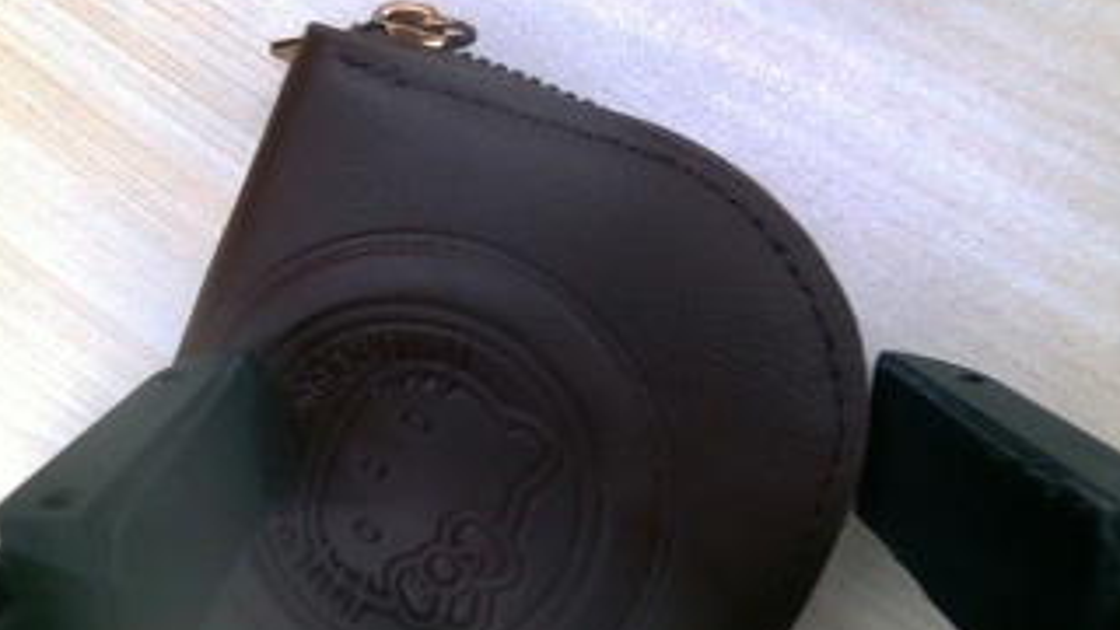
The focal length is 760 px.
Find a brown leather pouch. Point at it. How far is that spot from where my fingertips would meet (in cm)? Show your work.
Where the fingertips would meet: at (551, 401), depth ≈ 11.2 cm
Brown leather pouch: at (537, 306), depth ≈ 8.8 cm
Ahead = object depth - fingertip depth = 8.8 - 11.2 = -2.4 cm
Right of the fingertips ≈ -0.4 cm
Down from the fingertips ≈ -1.3 cm
Straight-line distance = √(ahead² + right² + down²) = √((-2.4)² + (-0.4)² + (-1.3)²) = 2.8 cm
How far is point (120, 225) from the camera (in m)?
0.129
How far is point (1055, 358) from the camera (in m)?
0.102
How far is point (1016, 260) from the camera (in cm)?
10.1
